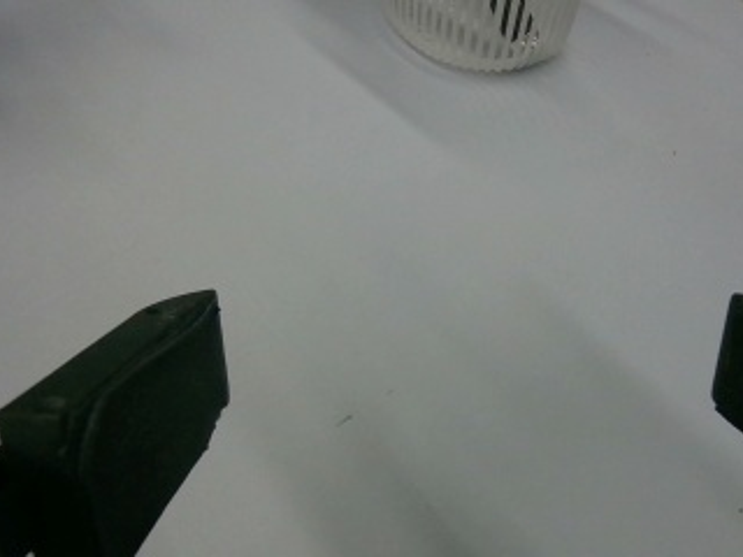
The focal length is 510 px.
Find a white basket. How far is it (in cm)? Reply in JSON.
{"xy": [486, 35], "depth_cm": 27.2}
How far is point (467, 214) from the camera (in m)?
0.238
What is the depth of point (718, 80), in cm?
29.7
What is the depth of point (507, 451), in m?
0.180
